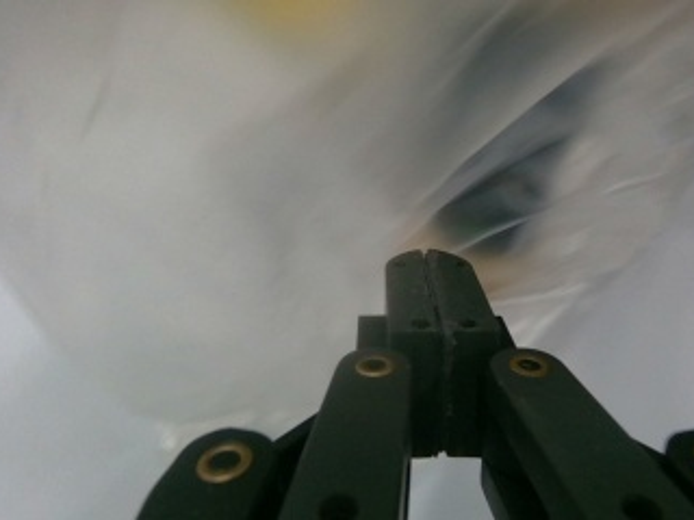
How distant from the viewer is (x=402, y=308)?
87 millimetres

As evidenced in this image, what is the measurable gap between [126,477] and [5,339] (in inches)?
2.75

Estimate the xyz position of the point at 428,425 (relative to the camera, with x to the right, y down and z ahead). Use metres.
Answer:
(0.014, 0.028, 0.078)

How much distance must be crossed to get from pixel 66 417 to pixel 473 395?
0.458 ft

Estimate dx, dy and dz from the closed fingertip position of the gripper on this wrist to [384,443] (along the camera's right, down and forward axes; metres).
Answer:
(-0.013, 0.014, -0.057)

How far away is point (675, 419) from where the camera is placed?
0.153 m

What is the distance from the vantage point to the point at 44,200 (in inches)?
8.18

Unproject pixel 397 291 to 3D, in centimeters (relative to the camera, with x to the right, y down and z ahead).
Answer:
(1.0, 0.6, 9.4)

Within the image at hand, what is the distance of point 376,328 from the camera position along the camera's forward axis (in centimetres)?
8.9

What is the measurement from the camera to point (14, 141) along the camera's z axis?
219 millimetres

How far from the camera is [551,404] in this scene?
0.197ft

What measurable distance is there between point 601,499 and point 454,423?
1.34 inches

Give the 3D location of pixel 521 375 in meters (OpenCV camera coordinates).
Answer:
(0.025, 0.017, 0.067)

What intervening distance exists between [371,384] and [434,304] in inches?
1.08

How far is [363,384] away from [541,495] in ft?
0.086

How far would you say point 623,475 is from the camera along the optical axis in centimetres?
4.7

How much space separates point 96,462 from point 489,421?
0.424 feet

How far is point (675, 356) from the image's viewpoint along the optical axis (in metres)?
0.169

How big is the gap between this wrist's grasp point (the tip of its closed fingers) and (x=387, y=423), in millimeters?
57

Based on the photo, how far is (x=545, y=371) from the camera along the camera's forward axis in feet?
0.222
